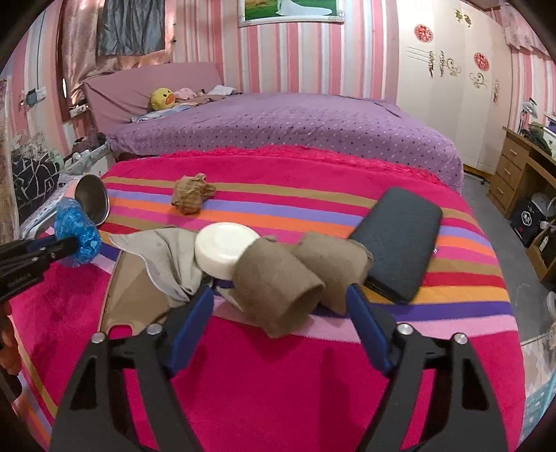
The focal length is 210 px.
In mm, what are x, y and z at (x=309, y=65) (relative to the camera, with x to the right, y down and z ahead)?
(380, -1985, 2041)

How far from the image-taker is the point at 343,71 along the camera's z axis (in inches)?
78.17

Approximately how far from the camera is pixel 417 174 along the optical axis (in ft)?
0.98

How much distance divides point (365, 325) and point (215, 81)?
121.16 inches

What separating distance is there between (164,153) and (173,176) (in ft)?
2.92

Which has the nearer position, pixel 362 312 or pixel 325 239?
pixel 362 312

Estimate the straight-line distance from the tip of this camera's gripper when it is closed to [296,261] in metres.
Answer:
0.02

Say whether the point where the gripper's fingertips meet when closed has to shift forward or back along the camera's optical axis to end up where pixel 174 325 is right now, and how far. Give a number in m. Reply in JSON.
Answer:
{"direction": "back", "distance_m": 0.054}

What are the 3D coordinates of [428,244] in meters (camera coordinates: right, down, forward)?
(0.144, 0.015, 0.168)

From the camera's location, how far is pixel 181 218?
0.767 ft

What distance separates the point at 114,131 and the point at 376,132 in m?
1.61

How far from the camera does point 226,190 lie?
26.8cm

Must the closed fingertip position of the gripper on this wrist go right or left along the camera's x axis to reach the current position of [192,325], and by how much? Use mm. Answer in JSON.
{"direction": "left", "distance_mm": 39}

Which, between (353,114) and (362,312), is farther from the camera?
(353,114)

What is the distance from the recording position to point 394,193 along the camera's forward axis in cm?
22.8

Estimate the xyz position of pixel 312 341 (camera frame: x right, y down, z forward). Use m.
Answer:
(0.023, 0.075, 0.127)

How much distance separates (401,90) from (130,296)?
2.32m

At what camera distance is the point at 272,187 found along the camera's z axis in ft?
0.86

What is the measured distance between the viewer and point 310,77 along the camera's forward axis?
214.2cm

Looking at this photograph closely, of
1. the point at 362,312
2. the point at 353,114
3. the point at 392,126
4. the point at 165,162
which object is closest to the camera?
the point at 362,312

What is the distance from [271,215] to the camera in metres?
0.23

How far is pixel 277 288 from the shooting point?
122mm

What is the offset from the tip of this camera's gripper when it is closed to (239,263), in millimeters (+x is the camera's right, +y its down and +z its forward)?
(-28, -12, 15)

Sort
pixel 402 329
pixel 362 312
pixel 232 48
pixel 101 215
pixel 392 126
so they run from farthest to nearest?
pixel 232 48 → pixel 392 126 → pixel 101 215 → pixel 362 312 → pixel 402 329

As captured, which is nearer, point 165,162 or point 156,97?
point 165,162

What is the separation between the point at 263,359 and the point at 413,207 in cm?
21.4

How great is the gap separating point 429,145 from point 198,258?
917mm
